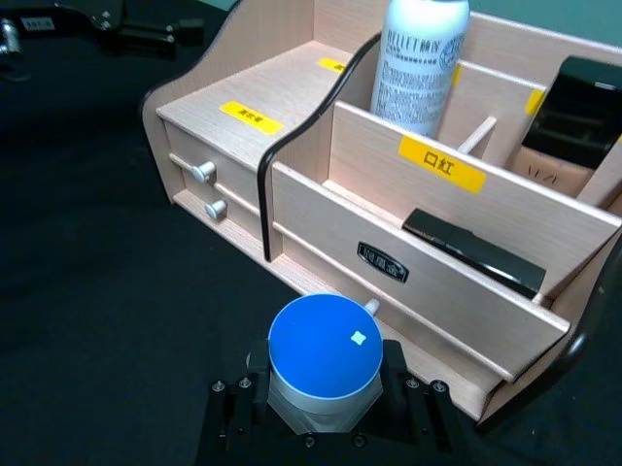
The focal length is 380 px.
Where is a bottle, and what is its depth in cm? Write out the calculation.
Position in the image: (424, 31)
Edge pixels: (380, 49), (454, 70)
Apparent span = √((454 − 380)² + (70 − 49)²) = 77 px
Actual span ≈ 4.2 cm
Distance from the camera = focal length × actual span ÷ apparent span = 380 × 4.2 ÷ 77 = 20.7 cm
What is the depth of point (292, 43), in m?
0.336
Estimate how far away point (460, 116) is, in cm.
24.7
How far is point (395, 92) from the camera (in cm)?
21.6
